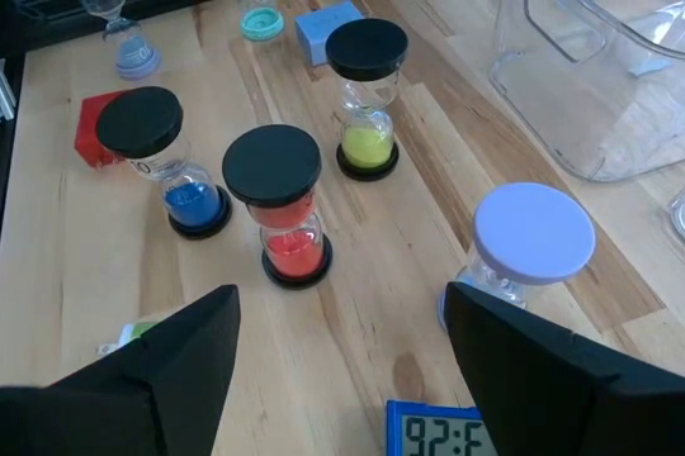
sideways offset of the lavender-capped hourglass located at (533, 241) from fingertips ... 8 cm right.
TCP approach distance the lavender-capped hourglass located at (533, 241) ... 5 cm.
